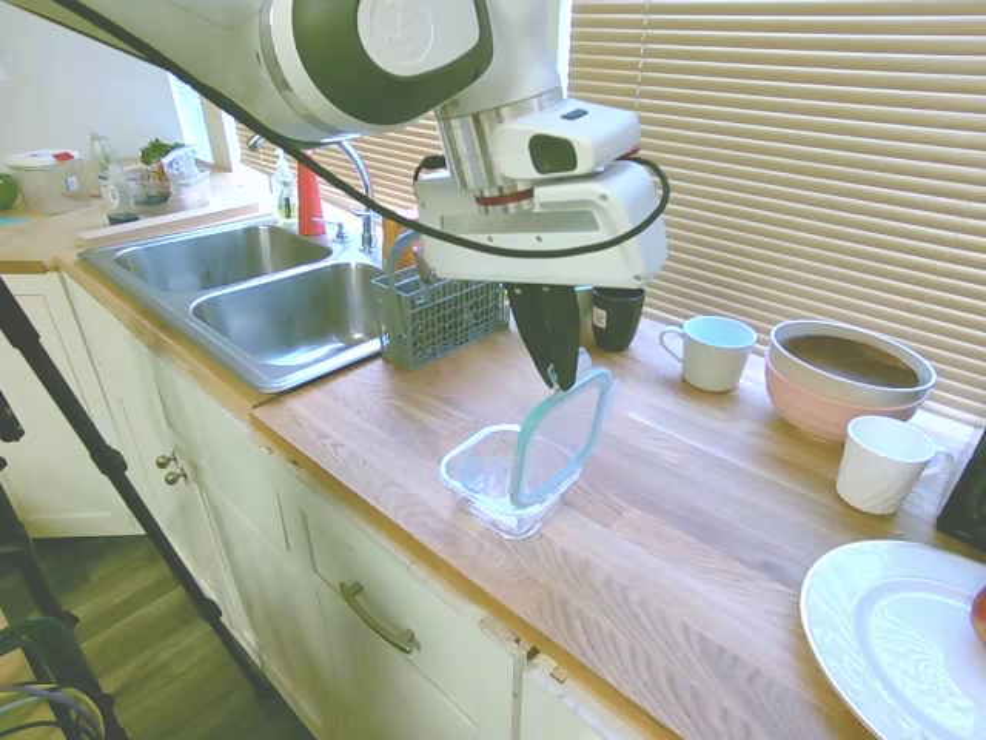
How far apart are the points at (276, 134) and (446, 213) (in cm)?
13.1
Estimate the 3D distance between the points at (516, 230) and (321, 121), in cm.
15.0
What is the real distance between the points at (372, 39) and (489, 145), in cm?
10.4
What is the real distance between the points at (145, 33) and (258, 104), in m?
0.065
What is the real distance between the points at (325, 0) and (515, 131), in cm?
12.7
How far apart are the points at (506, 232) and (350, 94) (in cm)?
15.9
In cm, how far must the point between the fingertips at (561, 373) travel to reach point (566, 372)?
1.8
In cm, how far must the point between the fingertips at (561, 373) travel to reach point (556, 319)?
6.0
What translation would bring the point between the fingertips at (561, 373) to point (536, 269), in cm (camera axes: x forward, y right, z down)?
-6.6, -2.5, -7.6
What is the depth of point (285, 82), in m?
0.331
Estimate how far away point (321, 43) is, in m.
0.295
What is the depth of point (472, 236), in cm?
46.4
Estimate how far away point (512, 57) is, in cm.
36.4
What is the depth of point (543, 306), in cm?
46.5
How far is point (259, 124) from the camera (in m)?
0.402
